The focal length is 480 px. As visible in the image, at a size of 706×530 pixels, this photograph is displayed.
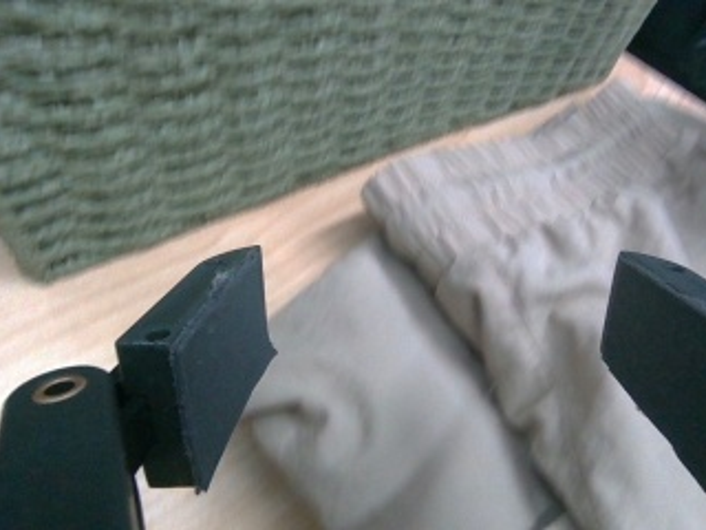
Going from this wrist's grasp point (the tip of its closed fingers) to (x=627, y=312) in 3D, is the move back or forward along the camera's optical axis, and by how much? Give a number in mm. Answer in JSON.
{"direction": "back", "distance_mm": 24}

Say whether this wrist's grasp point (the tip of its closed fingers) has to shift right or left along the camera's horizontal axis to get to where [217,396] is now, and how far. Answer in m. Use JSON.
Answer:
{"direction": "left", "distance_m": 0.041}

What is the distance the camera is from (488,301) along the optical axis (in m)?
0.153

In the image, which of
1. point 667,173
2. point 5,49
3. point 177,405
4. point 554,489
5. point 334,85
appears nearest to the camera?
point 177,405

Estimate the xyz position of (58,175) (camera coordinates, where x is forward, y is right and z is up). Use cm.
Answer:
(15.1, -8.8, 2.7)

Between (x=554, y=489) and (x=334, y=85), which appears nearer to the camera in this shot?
(x=554, y=489)

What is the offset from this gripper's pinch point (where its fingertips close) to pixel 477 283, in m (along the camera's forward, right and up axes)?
(0.043, 0.022, 0.001)

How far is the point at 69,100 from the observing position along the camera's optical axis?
0.446ft

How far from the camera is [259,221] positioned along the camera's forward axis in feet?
0.693

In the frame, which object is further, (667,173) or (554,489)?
(667,173)

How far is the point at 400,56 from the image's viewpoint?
0.658ft

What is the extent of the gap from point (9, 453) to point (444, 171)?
0.158m

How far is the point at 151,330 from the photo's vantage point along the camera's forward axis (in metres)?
0.071

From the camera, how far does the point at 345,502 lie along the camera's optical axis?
14.1cm

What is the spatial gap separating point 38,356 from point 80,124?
7.6 centimetres

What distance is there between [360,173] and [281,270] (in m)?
0.072

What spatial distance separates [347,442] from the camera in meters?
0.149

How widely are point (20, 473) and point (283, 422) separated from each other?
0.336ft

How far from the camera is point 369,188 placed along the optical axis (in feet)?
0.592

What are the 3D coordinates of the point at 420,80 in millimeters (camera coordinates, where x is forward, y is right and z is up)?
(220, 32, 86)

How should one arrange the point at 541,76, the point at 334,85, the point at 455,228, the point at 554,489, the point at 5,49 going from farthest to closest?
the point at 541,76, the point at 334,85, the point at 455,228, the point at 554,489, the point at 5,49

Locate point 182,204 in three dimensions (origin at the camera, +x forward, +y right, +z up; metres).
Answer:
(0.189, -0.065, 0.023)

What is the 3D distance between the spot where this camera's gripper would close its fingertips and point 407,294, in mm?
67

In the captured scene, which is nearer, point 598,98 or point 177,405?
point 177,405

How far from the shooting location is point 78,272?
183 millimetres

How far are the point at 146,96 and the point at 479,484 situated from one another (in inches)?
6.09

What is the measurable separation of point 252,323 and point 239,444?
0.253 feet
